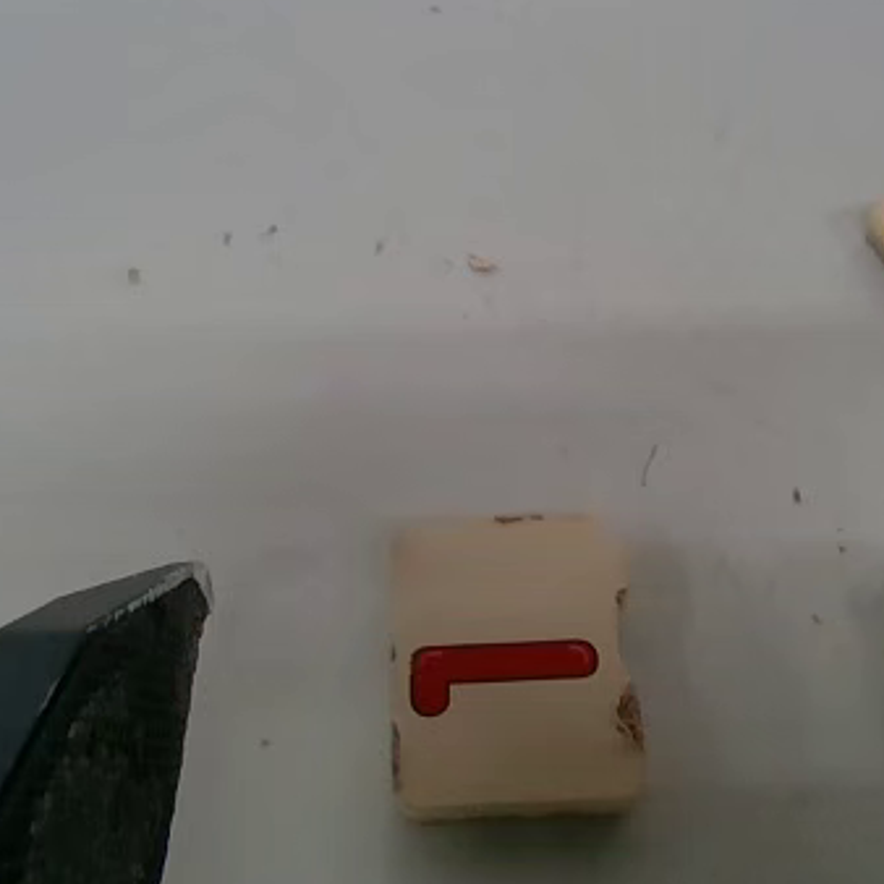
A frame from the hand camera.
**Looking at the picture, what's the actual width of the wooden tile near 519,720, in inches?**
roughly 1.0 in

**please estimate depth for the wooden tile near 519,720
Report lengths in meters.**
Looks like 0.110 m.

